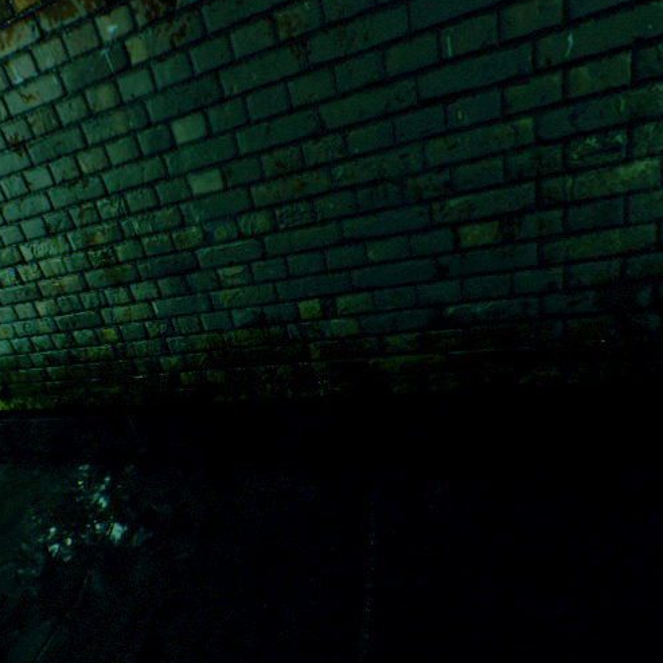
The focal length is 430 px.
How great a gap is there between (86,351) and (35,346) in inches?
13.6

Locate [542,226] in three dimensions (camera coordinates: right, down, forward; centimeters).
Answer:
(66, -33, 143)

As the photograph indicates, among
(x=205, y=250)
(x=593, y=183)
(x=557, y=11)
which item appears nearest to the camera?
(x=557, y=11)

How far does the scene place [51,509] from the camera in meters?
2.09

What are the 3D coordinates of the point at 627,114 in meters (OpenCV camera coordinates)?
(0.80, -0.59, 1.28)

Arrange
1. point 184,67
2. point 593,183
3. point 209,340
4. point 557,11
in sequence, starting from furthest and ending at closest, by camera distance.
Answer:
point 209,340, point 184,67, point 593,183, point 557,11

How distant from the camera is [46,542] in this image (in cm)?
196

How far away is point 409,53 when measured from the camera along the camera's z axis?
1325mm

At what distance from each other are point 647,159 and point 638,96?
0.17 metres

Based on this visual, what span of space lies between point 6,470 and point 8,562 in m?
0.62

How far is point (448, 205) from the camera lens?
147 cm

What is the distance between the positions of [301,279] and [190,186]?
0.56 m

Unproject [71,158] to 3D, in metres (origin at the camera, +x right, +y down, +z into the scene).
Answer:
(-1.07, -0.71, 1.72)

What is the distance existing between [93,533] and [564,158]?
2407 millimetres

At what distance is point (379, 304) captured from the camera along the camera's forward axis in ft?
5.46

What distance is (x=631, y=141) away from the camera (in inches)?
51.1

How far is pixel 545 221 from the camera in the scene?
4.67ft

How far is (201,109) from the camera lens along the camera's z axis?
1.52 m

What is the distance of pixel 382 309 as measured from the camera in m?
1.67

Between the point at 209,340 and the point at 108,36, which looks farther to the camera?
the point at 209,340

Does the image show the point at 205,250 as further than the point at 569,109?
Yes

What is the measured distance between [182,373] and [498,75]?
5.55 ft
